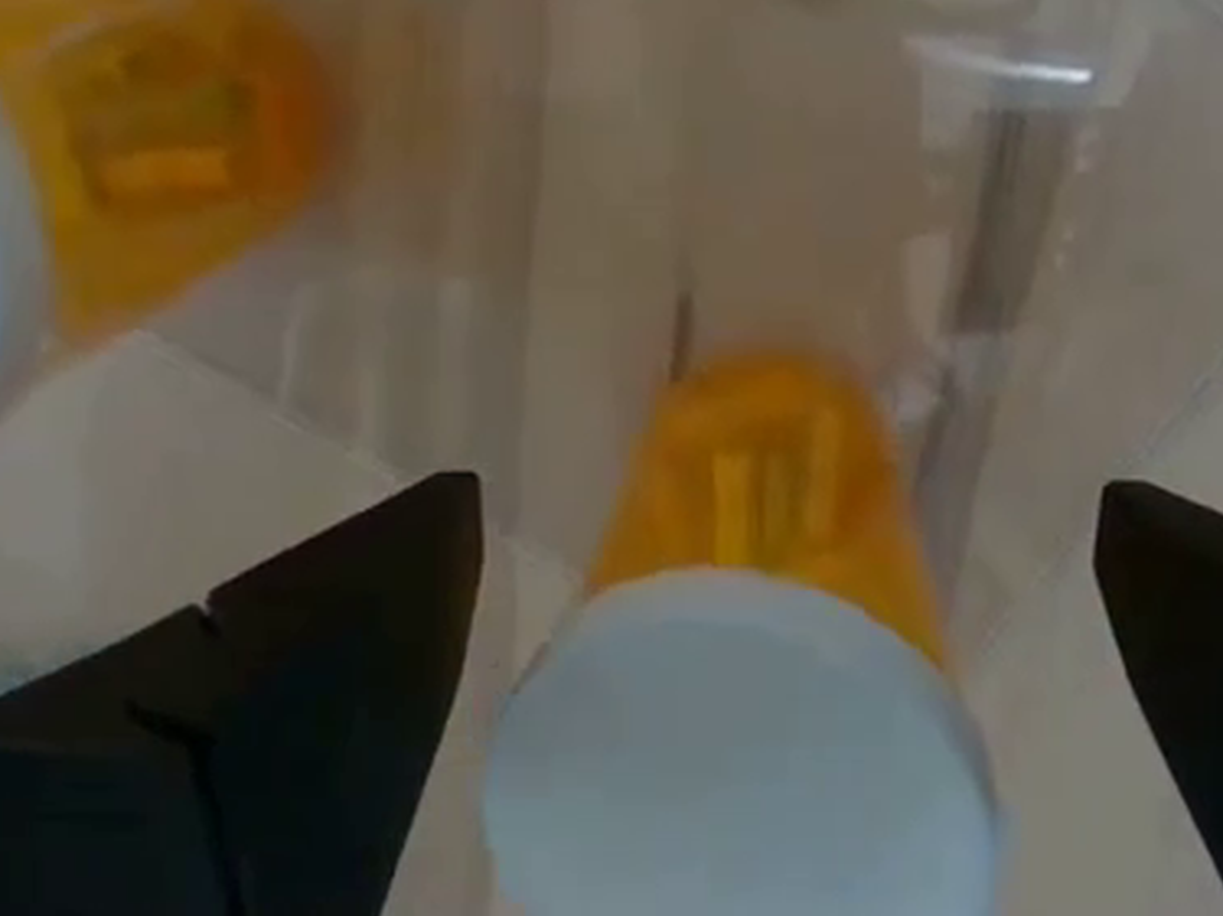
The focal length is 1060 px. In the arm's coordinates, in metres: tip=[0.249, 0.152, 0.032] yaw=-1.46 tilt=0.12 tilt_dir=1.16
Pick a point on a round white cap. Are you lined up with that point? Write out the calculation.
Round white cap: at (741, 686)
Going straight down, the gripper lands at: (813, 537)
Error right in the picture ≈ -0.005 m
Error up in the picture ≈ 0.000 m
Picture right, in the arm's axes = (cos(yaw), sin(yaw)) = (cos(-1.46), sin(-1.46)) = (0.111, -0.994)
Picture up, in the arm's axes = (-sin(yaw), cos(yaw)) = (0.994, 0.111)
Move = error right * picture right + error up * picture up = -0.005 * (0.111, -0.994) + 0.000 * (0.994, 0.111) = (-0.001, 0.005) m
New position = tip + move = (0.249, 0.152) + (-0.001, 0.005) = (0.248, 0.157) m
Distance to move = sqrt((-0.001)^2 + 0.005^2) = 0.005 m
Lined up (within 0.02 m)? 0.005 < 0.02, so yes
